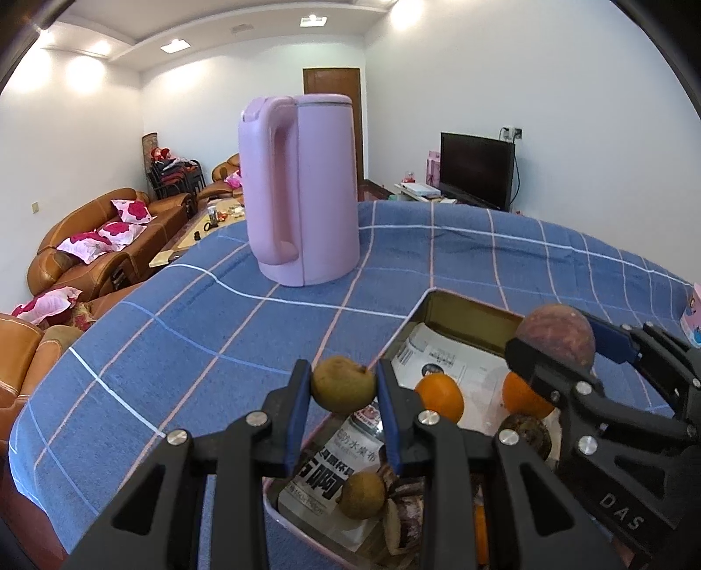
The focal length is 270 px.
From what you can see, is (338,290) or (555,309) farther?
(338,290)

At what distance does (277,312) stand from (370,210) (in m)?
0.221

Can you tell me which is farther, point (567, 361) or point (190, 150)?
point (190, 150)

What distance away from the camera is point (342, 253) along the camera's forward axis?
0.313 m

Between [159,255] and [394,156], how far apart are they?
284.5 cm

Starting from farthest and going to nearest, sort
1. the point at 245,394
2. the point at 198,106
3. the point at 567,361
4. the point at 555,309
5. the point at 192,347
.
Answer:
the point at 198,106 → the point at 192,347 → the point at 245,394 → the point at 555,309 → the point at 567,361

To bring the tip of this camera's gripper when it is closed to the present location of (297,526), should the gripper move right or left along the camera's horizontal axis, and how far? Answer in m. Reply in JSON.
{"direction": "left", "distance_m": 0.023}

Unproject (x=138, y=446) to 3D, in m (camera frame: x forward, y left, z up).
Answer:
(0.129, 0.147, -0.106)

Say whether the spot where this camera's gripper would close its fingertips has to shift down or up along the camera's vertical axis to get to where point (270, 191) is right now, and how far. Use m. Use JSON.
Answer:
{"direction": "up", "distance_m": 0.122}

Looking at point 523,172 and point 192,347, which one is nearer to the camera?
point 192,347

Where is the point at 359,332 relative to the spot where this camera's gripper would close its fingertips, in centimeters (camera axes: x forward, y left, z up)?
(10.6, -1.5, 0.6)

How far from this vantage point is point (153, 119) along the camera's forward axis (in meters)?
2.600

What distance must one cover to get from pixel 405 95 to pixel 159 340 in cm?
319.2

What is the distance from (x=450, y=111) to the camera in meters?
1.691

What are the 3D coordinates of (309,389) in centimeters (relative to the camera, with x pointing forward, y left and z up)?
(10.7, 1.4, -3.7)

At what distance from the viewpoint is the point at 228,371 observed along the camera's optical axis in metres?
0.202

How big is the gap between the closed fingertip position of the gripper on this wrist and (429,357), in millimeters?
105

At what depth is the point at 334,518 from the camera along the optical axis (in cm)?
11.0

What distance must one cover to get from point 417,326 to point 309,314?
106 mm

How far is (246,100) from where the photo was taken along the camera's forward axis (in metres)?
2.915

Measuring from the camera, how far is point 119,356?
7.13 inches

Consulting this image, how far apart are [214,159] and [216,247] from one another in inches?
155.69

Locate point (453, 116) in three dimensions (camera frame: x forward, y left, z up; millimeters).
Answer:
(1686, -906, 1500)

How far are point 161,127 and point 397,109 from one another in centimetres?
341.6

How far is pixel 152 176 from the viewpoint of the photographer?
2.789 meters

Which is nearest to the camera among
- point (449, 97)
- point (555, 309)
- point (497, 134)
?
point (555, 309)

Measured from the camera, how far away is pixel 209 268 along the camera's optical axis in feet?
0.987
